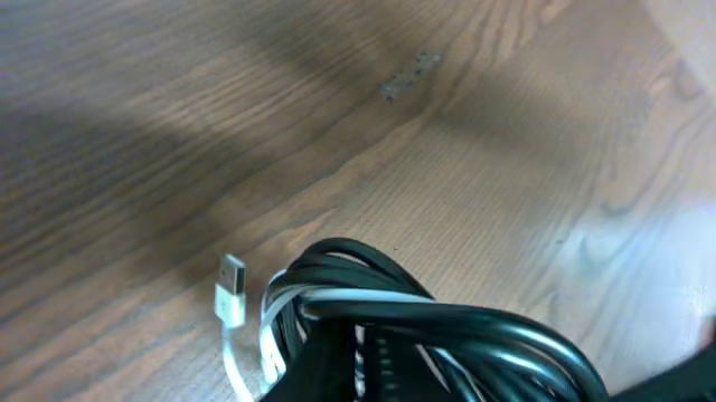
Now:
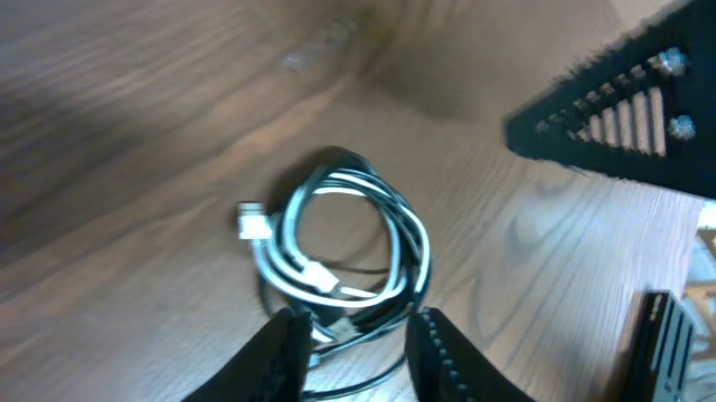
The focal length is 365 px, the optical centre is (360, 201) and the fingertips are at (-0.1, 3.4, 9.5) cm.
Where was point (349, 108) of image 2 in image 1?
[437, 132]
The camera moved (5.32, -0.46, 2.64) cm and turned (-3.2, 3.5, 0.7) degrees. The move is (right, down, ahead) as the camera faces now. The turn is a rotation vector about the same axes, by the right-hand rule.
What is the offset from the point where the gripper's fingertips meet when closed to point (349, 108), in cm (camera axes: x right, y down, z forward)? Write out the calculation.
Match in image 1: (437, 132)
Lens distortion: small
Corrected for the turn = (437, 132) rotated by (3.2, -3.5, -0.7) degrees = (414, 111)
Shift in x = 414 - 349 = 65 px
Pixels from centre = 414 - 360 = 54 px
Depth = (focal length × move right - pixels from centre × move ahead) / shift = (365 × 5.32 - 54 × 2.64) / 65 = (1941.8 - 142.56) / 65 = 1799.24 / 65 = 27.7 cm
Right of the camera = (x - centre x) × depth / focal length = (349 - 360) × 27.7 / 365 = -0.8 cm
Down from the camera = (y - centre y) × depth / focal length = (108 - 201) × 27.7 / 365 = -7.1 cm
From the fingertips = (right, down, depth) - fingertips = (-0.8, -7.1, 27.7) - (-0.1, 3.4, 9.5) = (-0.7, -10.5, 18.2) cm
Is that point where the fingertips would close? no
